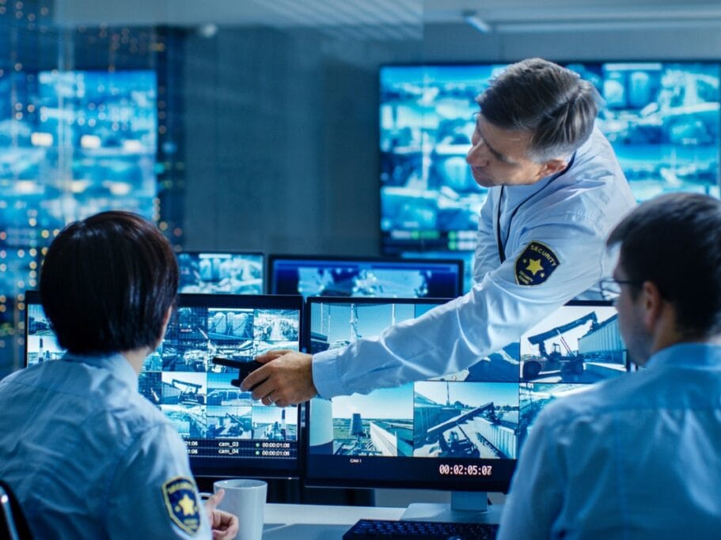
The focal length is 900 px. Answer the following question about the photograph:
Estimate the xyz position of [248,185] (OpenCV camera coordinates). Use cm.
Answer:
(-64, -49, 522)

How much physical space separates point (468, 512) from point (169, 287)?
811 mm

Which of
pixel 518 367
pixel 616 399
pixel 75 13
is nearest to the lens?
pixel 616 399

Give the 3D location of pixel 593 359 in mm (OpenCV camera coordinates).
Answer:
(425, 163, 1647)

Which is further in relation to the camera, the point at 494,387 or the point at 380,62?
the point at 380,62

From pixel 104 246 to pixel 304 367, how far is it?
55cm

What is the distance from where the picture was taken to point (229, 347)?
1.70 metres

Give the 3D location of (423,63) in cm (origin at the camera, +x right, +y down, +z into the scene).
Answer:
(37, -121, 528)

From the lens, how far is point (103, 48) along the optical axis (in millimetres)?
5191

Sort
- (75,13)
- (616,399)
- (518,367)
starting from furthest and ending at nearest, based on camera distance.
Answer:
(75,13)
(518,367)
(616,399)

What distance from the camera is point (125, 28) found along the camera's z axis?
17.2 feet

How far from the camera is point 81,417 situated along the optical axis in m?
1.11

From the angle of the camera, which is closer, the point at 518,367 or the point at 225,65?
the point at 518,367

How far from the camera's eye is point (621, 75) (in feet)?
16.8

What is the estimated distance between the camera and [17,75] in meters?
4.21

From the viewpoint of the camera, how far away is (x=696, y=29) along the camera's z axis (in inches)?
205

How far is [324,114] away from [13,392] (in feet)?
13.9

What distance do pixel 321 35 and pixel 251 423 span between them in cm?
386

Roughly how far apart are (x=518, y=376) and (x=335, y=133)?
3.87 meters

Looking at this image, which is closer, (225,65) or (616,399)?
(616,399)

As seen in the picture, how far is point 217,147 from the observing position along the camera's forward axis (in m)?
5.24

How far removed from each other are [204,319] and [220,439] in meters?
0.23

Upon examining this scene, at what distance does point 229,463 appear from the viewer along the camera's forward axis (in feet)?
5.60
